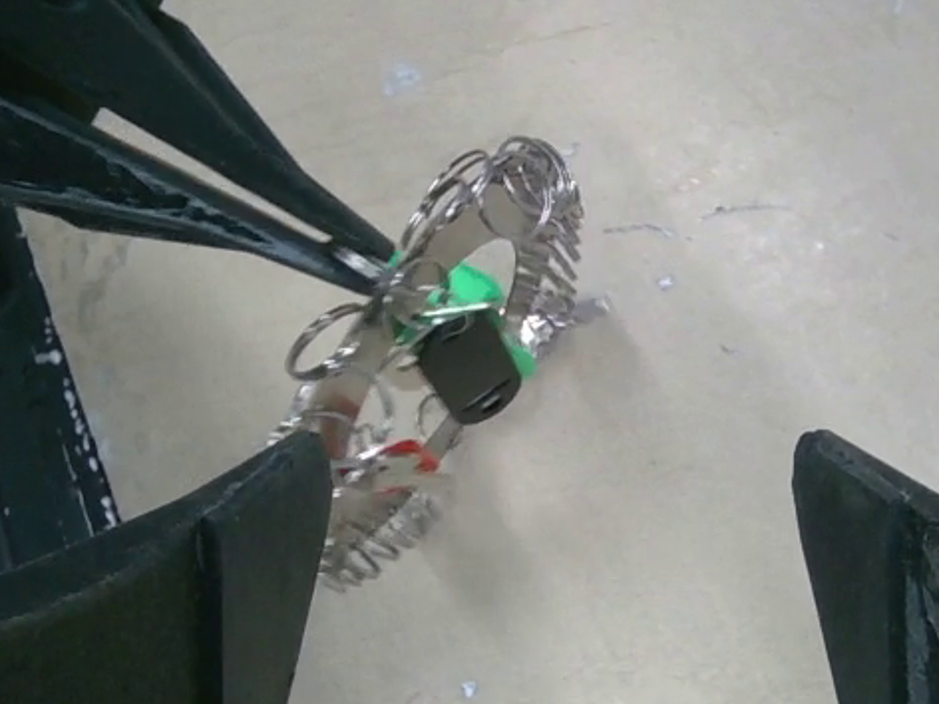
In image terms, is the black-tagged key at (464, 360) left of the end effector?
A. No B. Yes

B

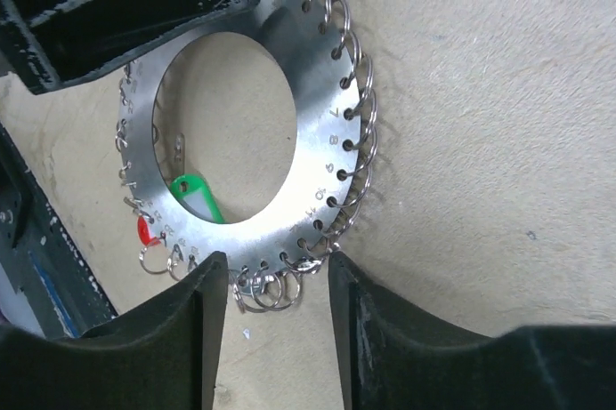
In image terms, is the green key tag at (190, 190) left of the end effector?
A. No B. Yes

B

